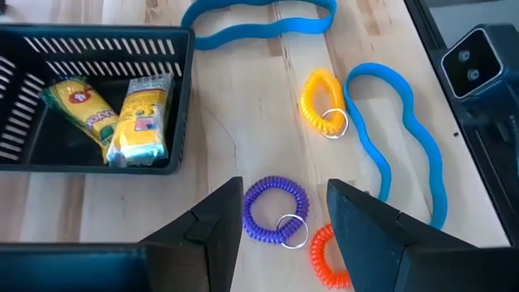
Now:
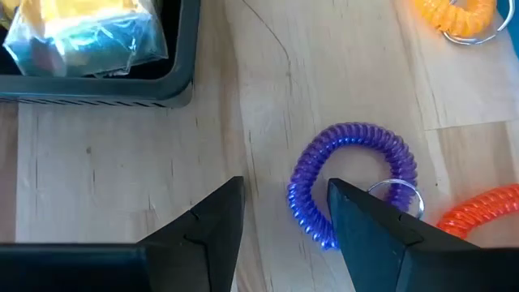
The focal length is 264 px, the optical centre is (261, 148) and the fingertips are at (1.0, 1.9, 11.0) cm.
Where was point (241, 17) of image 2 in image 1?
[210, 124]
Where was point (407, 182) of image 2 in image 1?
[299, 215]
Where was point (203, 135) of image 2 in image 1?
[186, 188]
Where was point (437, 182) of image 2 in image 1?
[315, 214]
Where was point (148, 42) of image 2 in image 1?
[160, 152]
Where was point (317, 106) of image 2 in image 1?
[250, 171]
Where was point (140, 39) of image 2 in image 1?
[157, 152]
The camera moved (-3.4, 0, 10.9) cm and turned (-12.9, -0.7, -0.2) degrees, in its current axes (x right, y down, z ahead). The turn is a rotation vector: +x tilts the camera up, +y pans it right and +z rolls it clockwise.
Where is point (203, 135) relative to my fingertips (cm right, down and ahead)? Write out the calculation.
Same point in image 1: (186, 188)
Lens distortion: small
With the camera's turn undone = (186, 188) rotated by (12.9, 0.7, 0.2) degrees = (190, 128)
Parallax in x = 190 - 203 = -13 px
Pixels from centre = 190 - 261 = -71 px
Depth = (focal length × move right - pixels from centre × move ahead) / parallax = (264 × (-3.4) - (-71) × 10.9) / (-13) = (-897.6 - (-773.9)) / (-13) = -123.7 / (-13) = 9.5 cm
Right of the camera = (x - centre x) × depth / focal length = (203 - 261) × 9.5 / 264 = -2.1 cm
Down from the camera = (y - centre y) × depth / focal length = (135 - 148) × 9.5 / 264 = -0.5 cm
From the fingertips = (right, down, depth) - fingertips = (-2.1, -0.5, 9.5) - (1.0, 1.9, 11.0) = (-3.1, -2.4, -1.5) cm
Between the fingers? no
